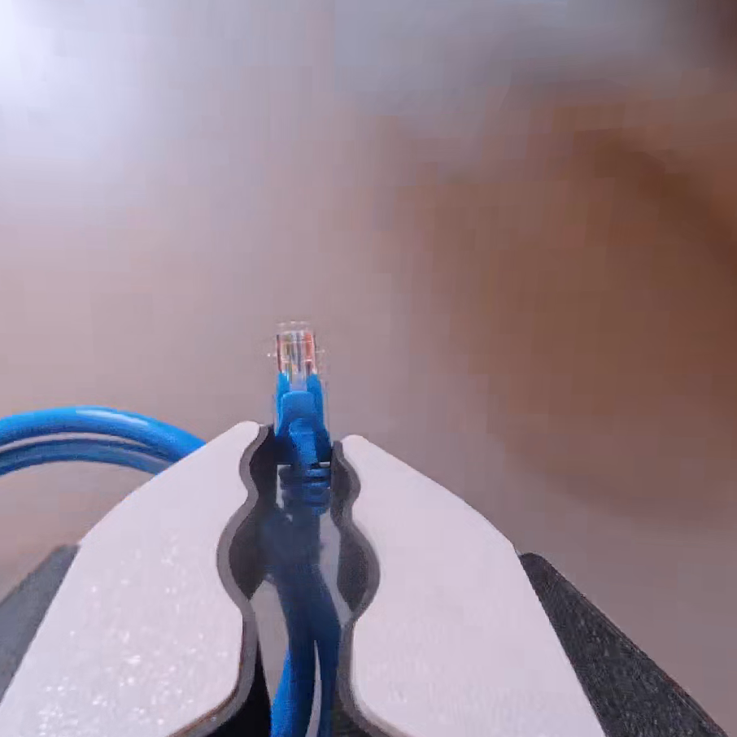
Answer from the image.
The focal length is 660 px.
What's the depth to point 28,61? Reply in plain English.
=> The camera sees point 28,61 at a depth of 22.6 cm.
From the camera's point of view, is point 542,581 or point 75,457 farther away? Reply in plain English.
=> In this photo, of point 75,457 and point 542,581, the more distant one is point 75,457.
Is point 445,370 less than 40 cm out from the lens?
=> Yes
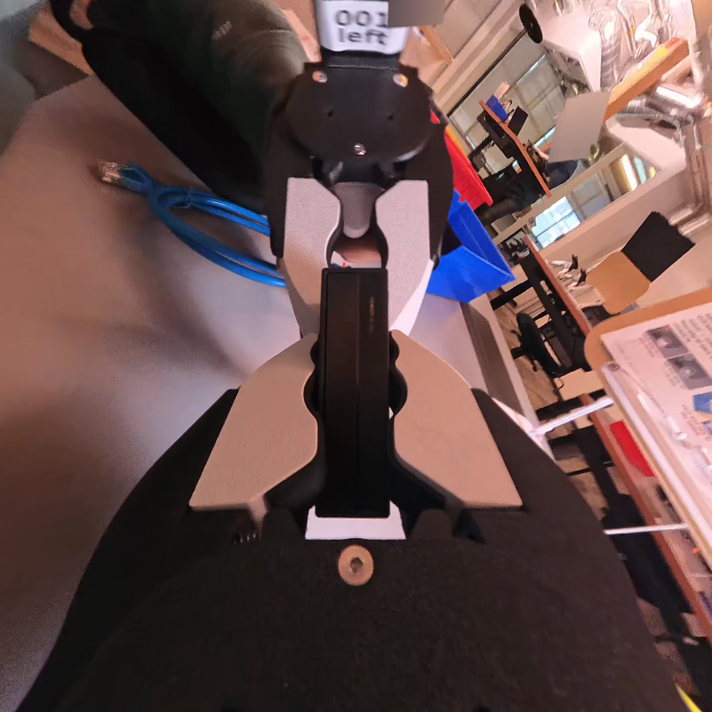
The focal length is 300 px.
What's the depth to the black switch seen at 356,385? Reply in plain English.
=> The camera sees the black switch seen at 356,385 at a depth of 9.8 cm.
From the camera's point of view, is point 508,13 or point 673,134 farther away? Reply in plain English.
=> In this photo, of point 673,134 and point 508,13, the more distant one is point 508,13.
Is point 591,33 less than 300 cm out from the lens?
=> No
